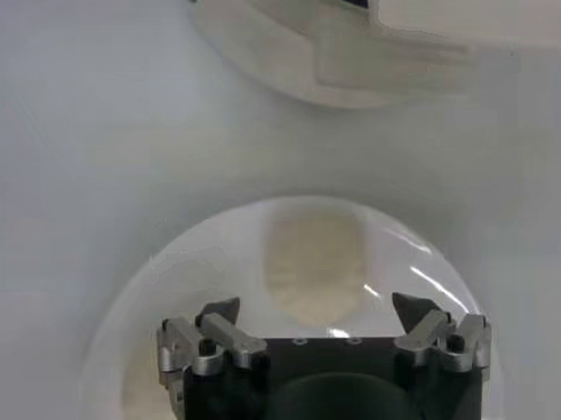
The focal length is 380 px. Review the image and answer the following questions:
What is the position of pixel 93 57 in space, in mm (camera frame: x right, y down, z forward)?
(-146, -119, 304)

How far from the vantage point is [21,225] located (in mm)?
286

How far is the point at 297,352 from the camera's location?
154 mm

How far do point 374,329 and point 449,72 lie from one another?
0.760 ft

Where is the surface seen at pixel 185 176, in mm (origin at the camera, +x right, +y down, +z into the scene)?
(-74, -26, 300)

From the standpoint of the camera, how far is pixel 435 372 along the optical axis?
141mm

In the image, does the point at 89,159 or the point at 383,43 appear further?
the point at 89,159

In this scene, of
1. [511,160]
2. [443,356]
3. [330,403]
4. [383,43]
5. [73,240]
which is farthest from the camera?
[511,160]

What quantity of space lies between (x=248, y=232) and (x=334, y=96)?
0.14 meters

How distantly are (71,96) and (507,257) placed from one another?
381 mm

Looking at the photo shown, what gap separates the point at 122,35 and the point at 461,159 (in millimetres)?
298

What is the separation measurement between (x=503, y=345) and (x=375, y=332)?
0.12 m

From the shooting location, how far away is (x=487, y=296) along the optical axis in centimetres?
30.9

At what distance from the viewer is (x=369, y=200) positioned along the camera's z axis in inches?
12.19

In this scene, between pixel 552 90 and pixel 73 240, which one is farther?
pixel 552 90

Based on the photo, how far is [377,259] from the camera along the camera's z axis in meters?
0.29

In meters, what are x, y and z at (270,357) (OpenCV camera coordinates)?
(-0.004, 0.059, 0.150)

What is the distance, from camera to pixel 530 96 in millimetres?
330

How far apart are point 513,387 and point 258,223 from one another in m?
0.26

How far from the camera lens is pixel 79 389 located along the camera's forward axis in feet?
0.84

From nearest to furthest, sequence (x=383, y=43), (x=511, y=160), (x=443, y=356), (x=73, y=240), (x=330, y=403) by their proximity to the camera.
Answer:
1. (x=330, y=403)
2. (x=443, y=356)
3. (x=383, y=43)
4. (x=73, y=240)
5. (x=511, y=160)

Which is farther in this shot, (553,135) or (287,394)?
(553,135)

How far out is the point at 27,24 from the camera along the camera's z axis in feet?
0.99
